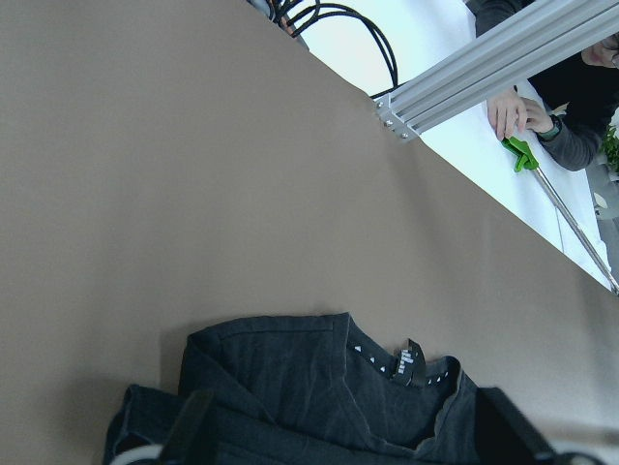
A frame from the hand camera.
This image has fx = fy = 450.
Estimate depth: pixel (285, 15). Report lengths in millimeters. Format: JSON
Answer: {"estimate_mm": 476}
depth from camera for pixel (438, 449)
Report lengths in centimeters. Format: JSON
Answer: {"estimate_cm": 40.6}
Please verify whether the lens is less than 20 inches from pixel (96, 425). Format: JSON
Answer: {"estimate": true}
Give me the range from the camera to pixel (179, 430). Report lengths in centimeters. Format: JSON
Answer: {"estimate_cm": 11.9}
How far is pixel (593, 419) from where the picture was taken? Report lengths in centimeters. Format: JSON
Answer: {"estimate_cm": 68.0}
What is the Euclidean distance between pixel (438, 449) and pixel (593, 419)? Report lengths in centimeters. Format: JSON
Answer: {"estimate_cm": 42.7}
